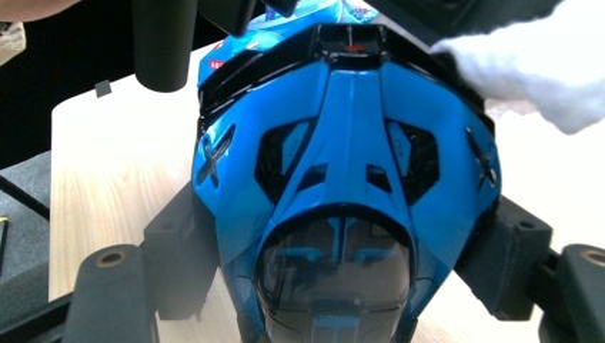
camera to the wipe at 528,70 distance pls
Approximately 6.9 centimetres.
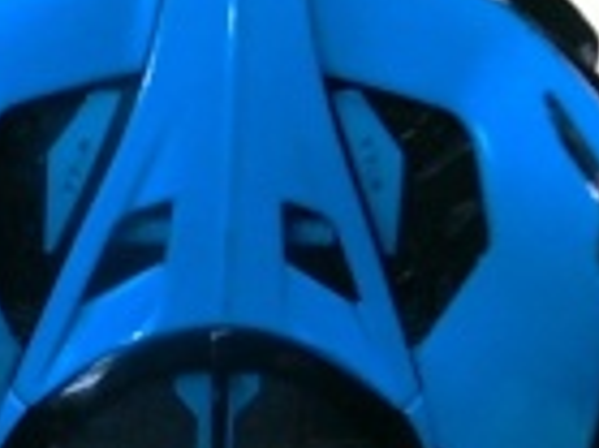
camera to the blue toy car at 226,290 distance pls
Approximately 6.3 centimetres.
